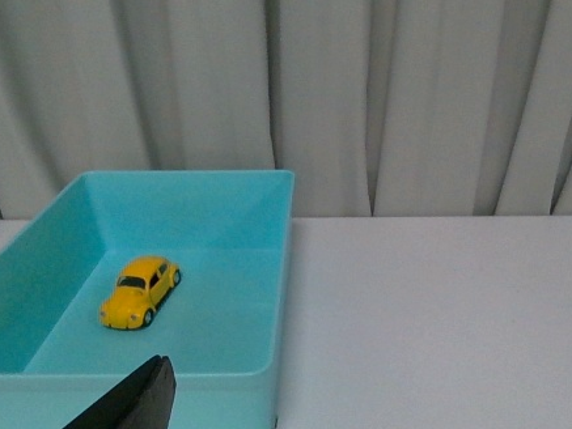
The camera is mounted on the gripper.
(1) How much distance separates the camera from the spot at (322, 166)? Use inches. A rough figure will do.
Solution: Approximately 25 inches.
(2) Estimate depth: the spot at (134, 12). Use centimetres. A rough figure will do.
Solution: It's roughly 56 centimetres from the lens.
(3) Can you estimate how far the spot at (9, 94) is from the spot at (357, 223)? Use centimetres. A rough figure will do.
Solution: Looks like 43 centimetres.
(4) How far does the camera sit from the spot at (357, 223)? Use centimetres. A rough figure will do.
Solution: 69 centimetres, roughly.
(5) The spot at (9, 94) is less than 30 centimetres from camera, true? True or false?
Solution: false
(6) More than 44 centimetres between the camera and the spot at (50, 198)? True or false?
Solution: true
